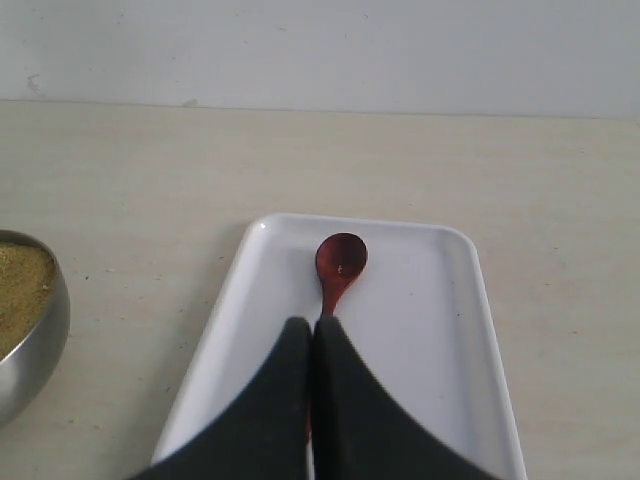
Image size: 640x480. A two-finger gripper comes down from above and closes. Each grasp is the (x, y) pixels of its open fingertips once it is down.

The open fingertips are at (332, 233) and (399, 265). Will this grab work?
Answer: No

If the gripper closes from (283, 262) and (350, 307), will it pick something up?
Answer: No

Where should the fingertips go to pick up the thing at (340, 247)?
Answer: [[303, 266], [380, 269]]

